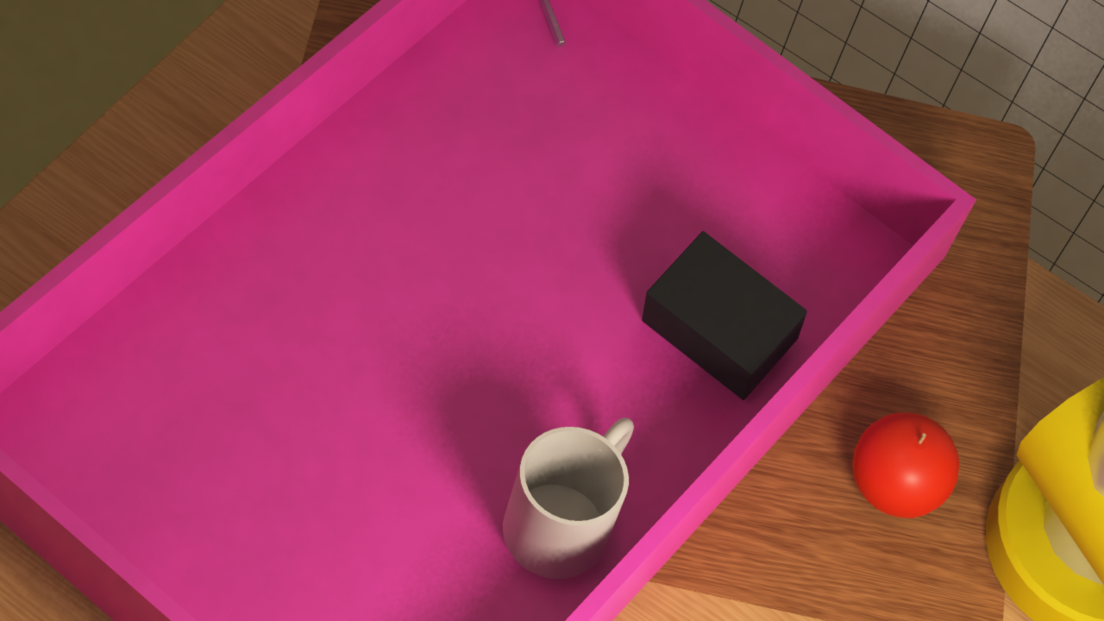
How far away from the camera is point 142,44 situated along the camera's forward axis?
2.68 m

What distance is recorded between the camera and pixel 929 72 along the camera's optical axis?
1.96m

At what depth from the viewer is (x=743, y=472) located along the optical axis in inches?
59.93

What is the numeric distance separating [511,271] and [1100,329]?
1.393 feet

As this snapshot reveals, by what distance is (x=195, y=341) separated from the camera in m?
1.53

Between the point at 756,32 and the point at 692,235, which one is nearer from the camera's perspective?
the point at 692,235

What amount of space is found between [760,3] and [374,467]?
2.325 ft

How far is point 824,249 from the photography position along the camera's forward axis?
5.390ft

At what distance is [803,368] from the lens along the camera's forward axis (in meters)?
1.50

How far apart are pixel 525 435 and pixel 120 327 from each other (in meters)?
0.28

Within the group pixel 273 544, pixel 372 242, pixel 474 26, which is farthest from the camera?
pixel 474 26

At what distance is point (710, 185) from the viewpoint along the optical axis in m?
1.66

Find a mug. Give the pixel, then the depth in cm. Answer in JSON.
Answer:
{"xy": [567, 491], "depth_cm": 150.8}

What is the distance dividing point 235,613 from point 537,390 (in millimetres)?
257

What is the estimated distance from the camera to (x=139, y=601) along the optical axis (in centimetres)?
136.3

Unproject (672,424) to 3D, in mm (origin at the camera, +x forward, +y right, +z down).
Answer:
(1550, 81, 76)

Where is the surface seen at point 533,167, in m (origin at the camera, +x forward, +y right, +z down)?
(1.641, -0.013, -0.101)

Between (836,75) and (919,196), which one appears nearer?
(919,196)
